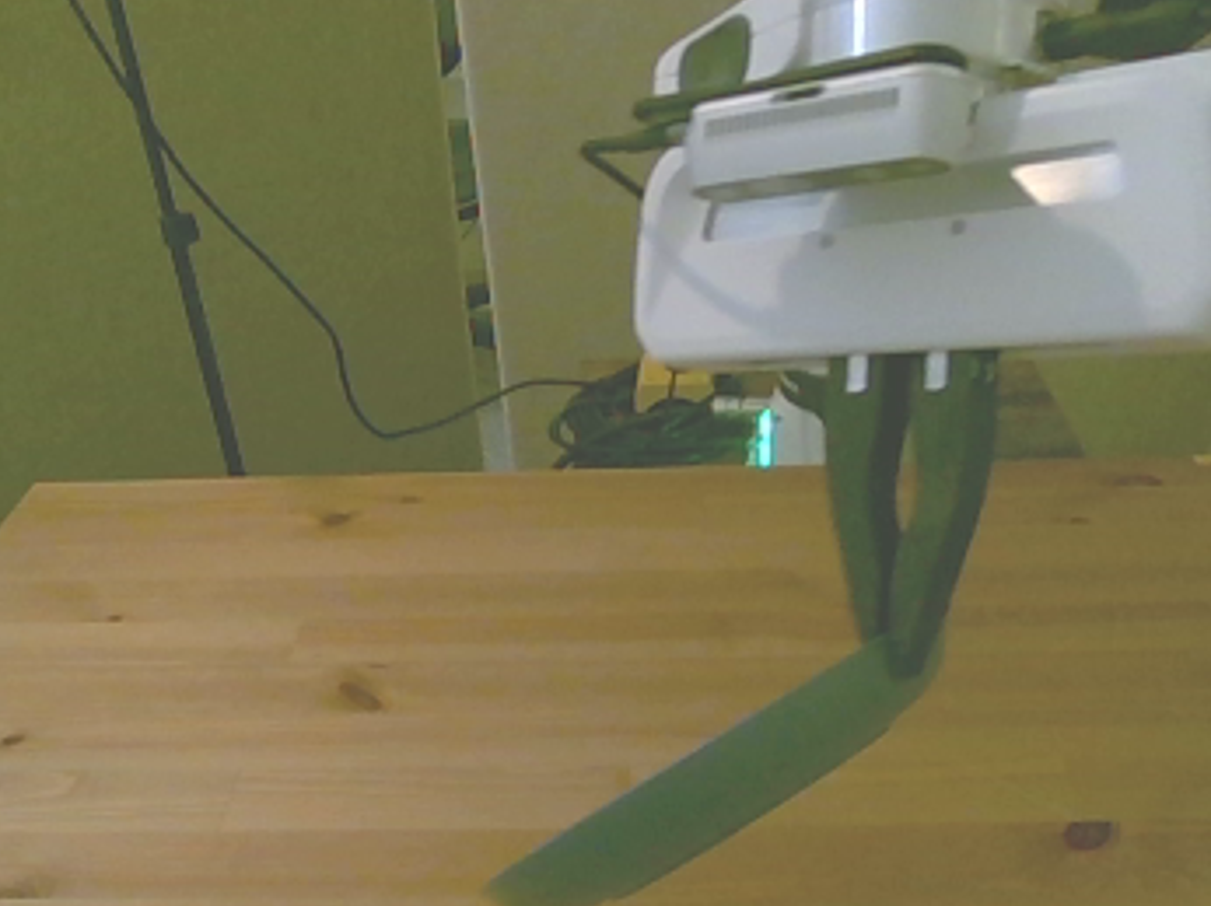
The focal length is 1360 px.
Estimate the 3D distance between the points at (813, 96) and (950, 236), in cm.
6.6
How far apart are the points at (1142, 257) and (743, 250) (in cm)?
13.2
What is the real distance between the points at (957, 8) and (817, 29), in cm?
4.2
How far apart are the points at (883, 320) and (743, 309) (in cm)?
5.2
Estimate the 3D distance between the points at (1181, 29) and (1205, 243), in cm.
6.5
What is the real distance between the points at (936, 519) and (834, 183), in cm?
11.2
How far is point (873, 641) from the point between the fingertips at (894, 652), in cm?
1.1
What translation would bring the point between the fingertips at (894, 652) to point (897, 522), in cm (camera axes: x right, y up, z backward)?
-0.1, 4.1, 1.3
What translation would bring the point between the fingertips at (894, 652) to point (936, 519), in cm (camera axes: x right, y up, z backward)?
0.9, 4.2, 1.8
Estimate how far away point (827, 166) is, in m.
0.428
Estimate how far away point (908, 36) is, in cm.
38.5
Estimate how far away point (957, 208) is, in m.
0.400
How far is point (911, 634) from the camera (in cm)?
42.0
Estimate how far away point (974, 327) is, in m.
0.398
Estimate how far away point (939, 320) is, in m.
0.404
